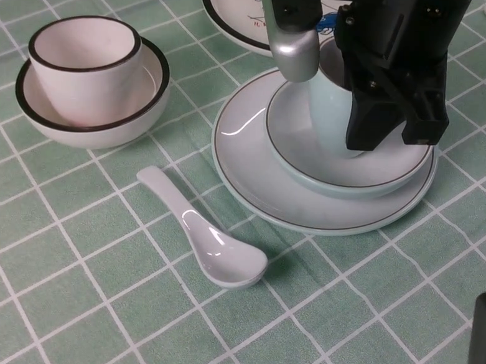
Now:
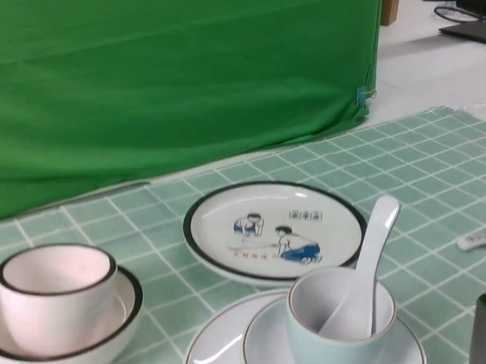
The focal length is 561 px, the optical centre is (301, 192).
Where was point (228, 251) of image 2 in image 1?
[248, 21]
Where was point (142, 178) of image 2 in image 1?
out of view
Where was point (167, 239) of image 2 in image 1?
[187, 6]
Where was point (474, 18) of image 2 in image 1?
out of view
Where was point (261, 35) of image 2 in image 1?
out of view
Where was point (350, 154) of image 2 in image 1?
out of view
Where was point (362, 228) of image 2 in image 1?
out of view
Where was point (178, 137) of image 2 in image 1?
out of view
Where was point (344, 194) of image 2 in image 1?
out of view
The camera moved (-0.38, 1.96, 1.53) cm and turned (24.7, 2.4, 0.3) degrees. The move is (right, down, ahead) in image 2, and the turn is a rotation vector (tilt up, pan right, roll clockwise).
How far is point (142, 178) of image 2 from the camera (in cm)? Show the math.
Same point in image 1: out of view, so can't triangulate
Depth by eye ≈ 68.0 cm
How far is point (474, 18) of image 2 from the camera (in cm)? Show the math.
Same point in image 1: out of view, so can't triangulate
Depth by eye ≈ 163.0 cm
